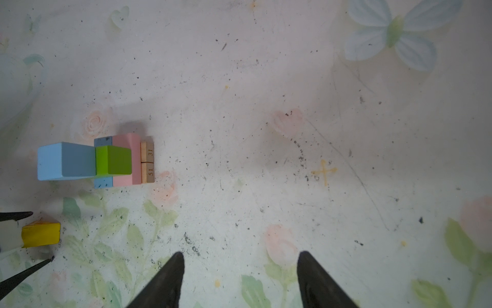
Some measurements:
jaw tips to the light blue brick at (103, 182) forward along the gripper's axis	12 centimetres
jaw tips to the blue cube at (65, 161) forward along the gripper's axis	8 centimetres
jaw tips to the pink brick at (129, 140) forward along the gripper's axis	14 centimetres
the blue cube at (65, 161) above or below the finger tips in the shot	above
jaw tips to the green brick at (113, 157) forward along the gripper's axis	11 centimetres
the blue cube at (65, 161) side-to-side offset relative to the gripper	16 centimetres left
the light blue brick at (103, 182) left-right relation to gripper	left
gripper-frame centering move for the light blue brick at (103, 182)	17 centimetres left, then 3 centimetres down
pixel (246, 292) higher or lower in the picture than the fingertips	lower
